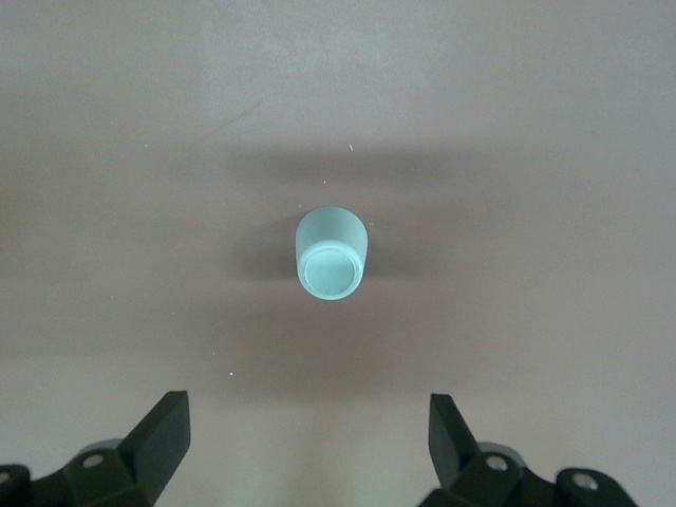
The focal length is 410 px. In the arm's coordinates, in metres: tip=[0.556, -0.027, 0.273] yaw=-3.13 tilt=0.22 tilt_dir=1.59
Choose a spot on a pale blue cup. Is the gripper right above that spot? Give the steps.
Pale blue cup: pixel (332, 238)
Spot straight below the gripper: (324, 252)
Error right in the picture ~ 0.006 m
Error up in the picture ~ 0.009 m
Picture right, in the arm's axes = (cos(yaw), sin(yaw)) = (cos(-3.13), sin(-3.13)) = (-1.000, -0.012)
Picture up, in the arm's axes = (-sin(yaw), cos(yaw)) = (0.012, -1.000)
Move = error right * picture right + error up * picture up = 0.006 * (-1.000, -0.012) + 0.009 * (0.012, -1.000) = (-0.006, -0.009) m
Goal = tip + move = (0.556, -0.027) + (-0.006, -0.009) = (0.550, -0.036) m
Length of the move = sqrt((-0.006)**2 + (-0.009)**2) = 0.011 m
Lined up (within 0.02 m)? 0.011 < 0.02, so yes
